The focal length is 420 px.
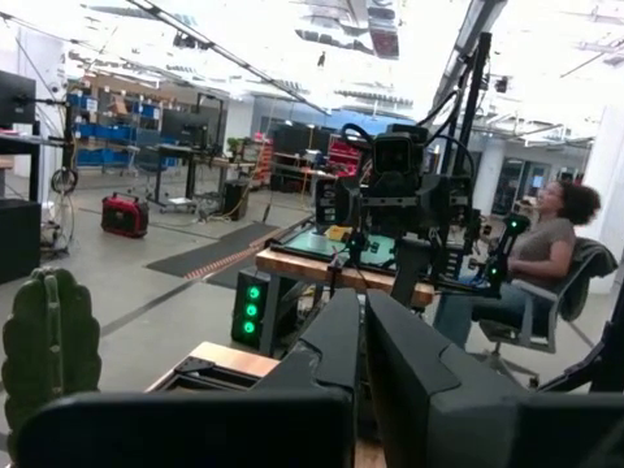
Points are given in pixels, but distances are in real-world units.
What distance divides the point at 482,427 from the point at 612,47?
5.270 metres

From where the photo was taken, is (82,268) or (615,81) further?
(615,81)

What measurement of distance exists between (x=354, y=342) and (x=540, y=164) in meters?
5.813

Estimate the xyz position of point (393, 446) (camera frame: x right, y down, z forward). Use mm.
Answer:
(15, 39, 76)

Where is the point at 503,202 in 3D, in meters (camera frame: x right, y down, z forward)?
(2.455, -0.407, 5.257)

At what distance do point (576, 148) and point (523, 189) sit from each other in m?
0.764

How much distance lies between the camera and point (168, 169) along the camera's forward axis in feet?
19.587

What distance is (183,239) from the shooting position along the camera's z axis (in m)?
4.581

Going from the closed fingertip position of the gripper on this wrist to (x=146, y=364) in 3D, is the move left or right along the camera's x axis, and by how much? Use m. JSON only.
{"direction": "left", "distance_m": 0.908}

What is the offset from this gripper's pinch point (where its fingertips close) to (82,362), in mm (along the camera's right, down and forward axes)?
(-208, 88, 251)

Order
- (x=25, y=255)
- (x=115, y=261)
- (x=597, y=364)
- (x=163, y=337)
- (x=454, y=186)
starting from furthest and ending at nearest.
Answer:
(x=115, y=261), (x=25, y=255), (x=163, y=337), (x=597, y=364), (x=454, y=186)

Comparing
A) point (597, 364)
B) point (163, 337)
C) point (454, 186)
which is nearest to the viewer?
point (454, 186)

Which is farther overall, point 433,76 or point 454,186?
point 433,76

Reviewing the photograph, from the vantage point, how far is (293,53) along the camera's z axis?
5.457 metres

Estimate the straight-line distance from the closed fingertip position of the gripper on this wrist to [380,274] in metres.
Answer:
1.711

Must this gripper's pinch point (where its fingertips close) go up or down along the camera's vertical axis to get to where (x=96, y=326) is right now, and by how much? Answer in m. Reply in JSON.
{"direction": "down", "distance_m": 0.061}

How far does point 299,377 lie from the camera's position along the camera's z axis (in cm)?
6.3

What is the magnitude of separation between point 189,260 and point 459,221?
3.722 meters

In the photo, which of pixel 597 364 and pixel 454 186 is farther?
pixel 597 364

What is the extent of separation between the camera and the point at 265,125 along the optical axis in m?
5.764

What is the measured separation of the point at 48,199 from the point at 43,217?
18.3cm

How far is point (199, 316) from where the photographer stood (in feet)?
9.614

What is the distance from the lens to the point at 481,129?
17.137 feet

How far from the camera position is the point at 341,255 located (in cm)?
193.4

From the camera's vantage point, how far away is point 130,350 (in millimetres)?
2411

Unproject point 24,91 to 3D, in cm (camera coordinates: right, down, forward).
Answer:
(-244.5, -121.1, 368.2)

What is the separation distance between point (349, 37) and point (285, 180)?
6.572ft
